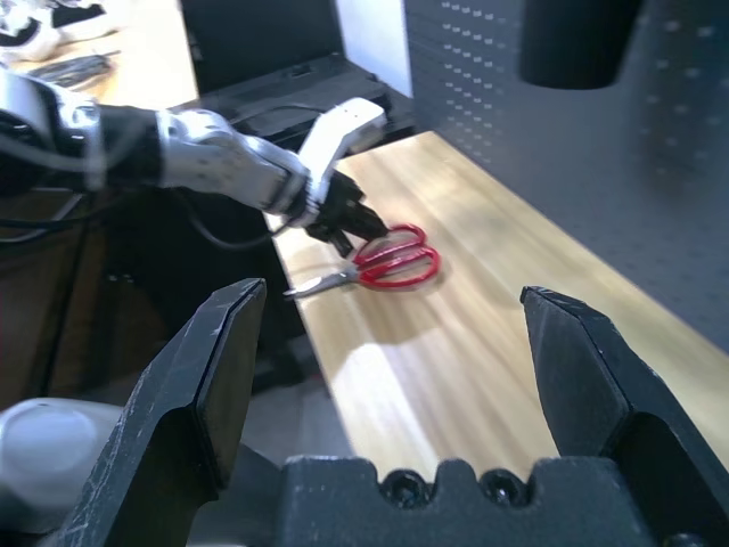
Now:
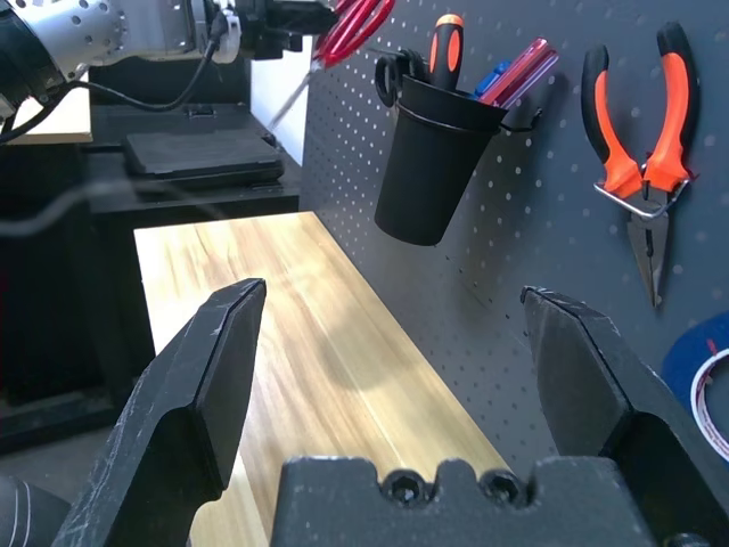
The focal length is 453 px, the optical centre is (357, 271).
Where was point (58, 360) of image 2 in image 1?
hidden
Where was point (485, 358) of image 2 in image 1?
[699, 240]
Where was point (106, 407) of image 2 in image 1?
[268, 369]
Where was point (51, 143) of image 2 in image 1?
hidden
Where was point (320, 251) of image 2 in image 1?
[448, 168]
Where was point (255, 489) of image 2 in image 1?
[425, 426]
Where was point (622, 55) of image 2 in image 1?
out of view
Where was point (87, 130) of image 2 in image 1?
[195, 98]
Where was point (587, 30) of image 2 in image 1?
out of view
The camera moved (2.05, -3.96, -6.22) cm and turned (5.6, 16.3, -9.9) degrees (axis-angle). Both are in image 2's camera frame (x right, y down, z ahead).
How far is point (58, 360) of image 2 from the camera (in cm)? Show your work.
In image 1: hidden, so can't triangulate
Depth ≈ 103.5 cm
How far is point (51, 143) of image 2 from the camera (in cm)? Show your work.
In image 1: hidden, so can't triangulate
Depth ≈ 65.8 cm
